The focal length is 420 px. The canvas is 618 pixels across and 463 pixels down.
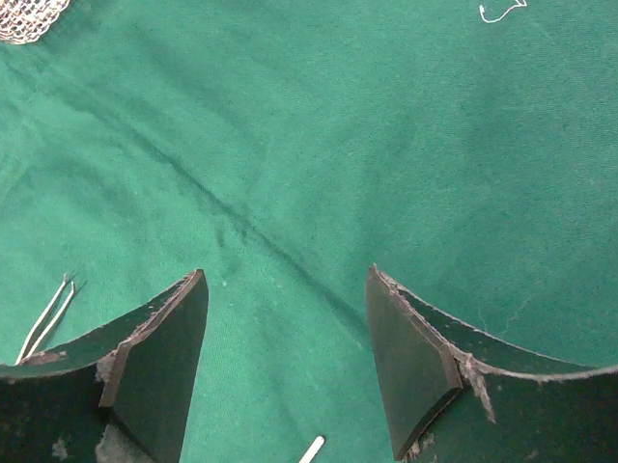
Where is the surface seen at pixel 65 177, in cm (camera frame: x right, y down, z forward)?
(-15.7, -3.4, 26.0)

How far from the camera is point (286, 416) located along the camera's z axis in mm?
218

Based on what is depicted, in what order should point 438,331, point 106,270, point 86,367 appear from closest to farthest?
point 86,367 < point 438,331 < point 106,270

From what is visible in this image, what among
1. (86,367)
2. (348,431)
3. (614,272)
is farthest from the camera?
(348,431)

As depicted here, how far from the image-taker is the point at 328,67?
0.713ft

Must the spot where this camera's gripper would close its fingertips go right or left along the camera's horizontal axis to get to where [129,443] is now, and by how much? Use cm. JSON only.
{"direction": "left", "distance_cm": 2.5}

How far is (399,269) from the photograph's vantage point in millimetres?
206

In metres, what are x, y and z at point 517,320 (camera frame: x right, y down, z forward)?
(0.094, 0.040, 0.192)

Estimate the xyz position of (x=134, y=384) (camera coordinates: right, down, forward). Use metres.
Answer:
(-0.033, 0.029, 0.078)

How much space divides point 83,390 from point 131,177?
210 mm

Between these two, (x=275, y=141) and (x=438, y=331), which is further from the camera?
(x=275, y=141)

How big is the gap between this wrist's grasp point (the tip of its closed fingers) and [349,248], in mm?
70

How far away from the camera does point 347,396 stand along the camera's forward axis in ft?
0.689

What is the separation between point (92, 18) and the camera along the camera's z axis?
25.7 cm

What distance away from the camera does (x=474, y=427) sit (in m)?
0.064

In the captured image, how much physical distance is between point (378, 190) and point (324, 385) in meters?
0.102

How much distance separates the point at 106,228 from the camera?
0.823ft

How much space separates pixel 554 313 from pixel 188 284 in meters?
0.159

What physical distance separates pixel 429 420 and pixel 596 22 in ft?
0.637

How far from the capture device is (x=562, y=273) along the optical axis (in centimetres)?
18.8

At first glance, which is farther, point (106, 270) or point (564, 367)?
point (106, 270)

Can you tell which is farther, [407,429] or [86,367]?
[407,429]

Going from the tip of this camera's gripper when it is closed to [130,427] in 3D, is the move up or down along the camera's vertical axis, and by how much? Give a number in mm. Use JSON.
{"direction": "down", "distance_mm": 20}

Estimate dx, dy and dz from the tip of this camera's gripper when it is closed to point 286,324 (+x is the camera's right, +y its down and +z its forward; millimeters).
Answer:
(-4, 32, 70)

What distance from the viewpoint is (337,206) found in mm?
214

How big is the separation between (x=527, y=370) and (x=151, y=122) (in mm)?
237

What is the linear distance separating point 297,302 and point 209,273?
5.4 cm
